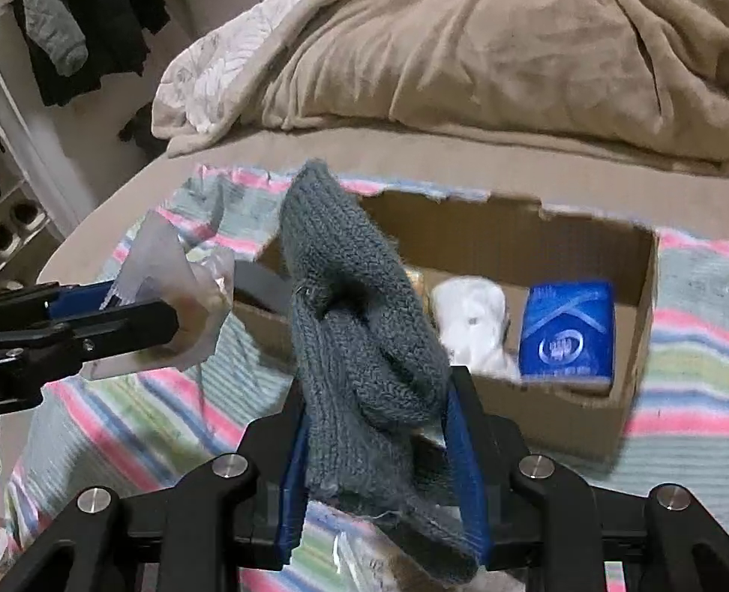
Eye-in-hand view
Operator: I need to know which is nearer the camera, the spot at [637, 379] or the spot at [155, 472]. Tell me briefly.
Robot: The spot at [637, 379].
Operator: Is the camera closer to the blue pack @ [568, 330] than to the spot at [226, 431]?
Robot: yes
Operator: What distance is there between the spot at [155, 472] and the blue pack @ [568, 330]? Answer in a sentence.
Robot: I'd say 11.4 inches.
